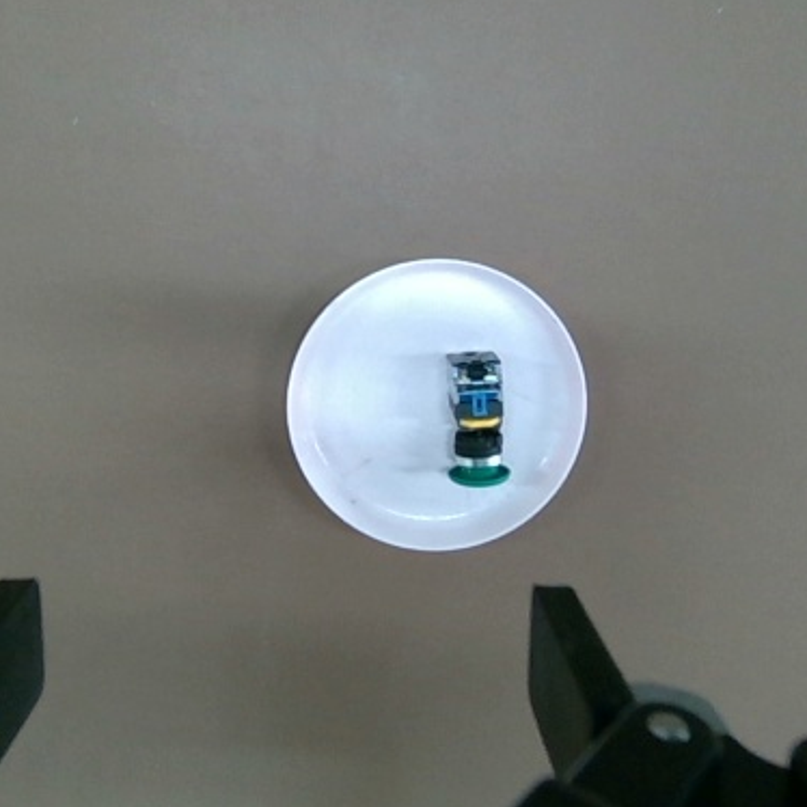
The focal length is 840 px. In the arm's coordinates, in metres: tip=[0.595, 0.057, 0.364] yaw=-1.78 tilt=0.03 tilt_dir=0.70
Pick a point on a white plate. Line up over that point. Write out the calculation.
White plate: at (370, 415)
Spot straight below the gripper: (337, 338)
Gap right in the image ~ 0.020 m
Gap up in the image ~ -0.050 m
Image right, in the arm's axes = (cos(yaw), sin(yaw)) = (cos(-1.78), sin(-1.78)) = (-0.208, -0.978)
Image up, in the arm's axes = (-sin(yaw), cos(yaw)) = (0.978, -0.208)
Move = gap right * image right + gap up * image up = 0.020 * (-0.208, -0.978) + (-0.050) * (0.978, -0.208) = (-0.053, -0.009) m
Goal = tip + move = (0.595, 0.057) + (-0.053, -0.009) = (0.542, 0.048) m
Distance to move = sqrt((-0.053)**2 + (-0.009)**2) = 0.054 m
Already lined up (within 0.02 m)? 0.054 >= 0.02, so no
